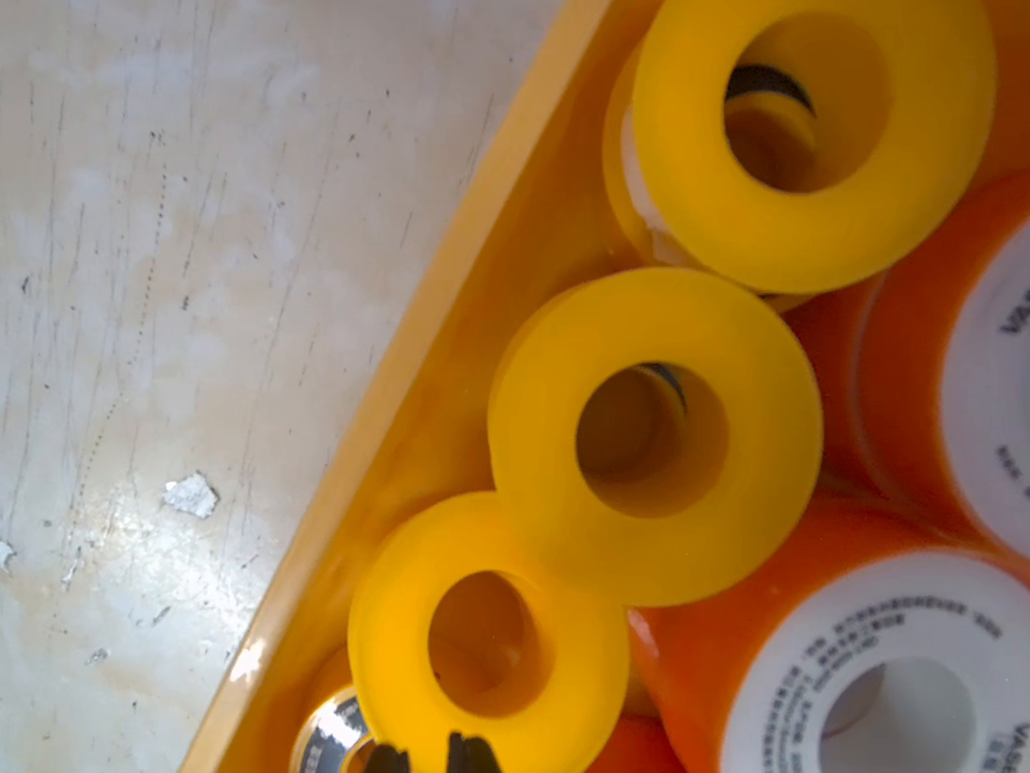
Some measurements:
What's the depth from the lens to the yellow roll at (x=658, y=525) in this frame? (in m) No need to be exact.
0.12 m

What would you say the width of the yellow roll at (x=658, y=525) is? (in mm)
60 mm

